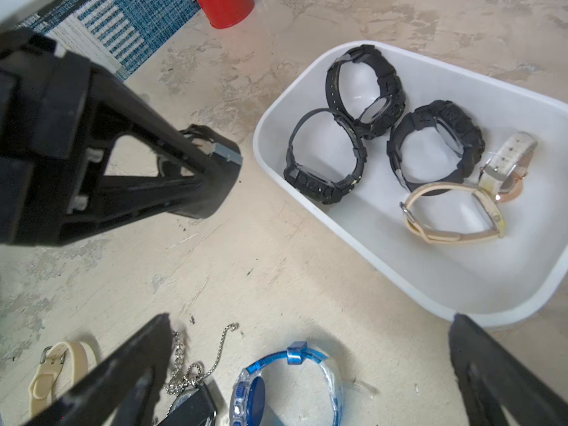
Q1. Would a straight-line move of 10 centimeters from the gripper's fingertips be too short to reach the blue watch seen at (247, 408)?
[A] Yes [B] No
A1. [A]

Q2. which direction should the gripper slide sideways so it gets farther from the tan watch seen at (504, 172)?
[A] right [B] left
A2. [B]

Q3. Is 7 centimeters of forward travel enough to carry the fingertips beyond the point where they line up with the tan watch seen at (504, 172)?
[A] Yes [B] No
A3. [B]

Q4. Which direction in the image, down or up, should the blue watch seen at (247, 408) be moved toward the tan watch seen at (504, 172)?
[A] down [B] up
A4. [B]

